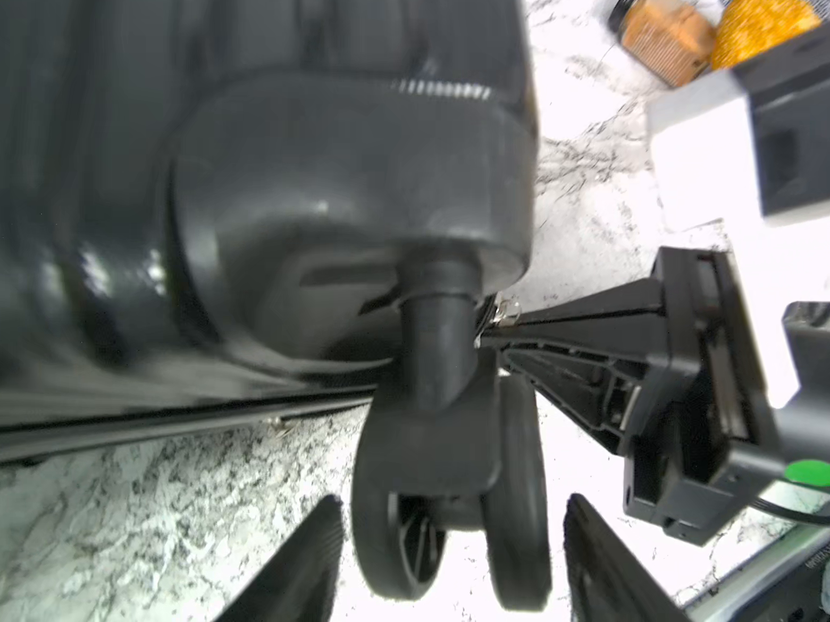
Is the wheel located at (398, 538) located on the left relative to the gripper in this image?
yes
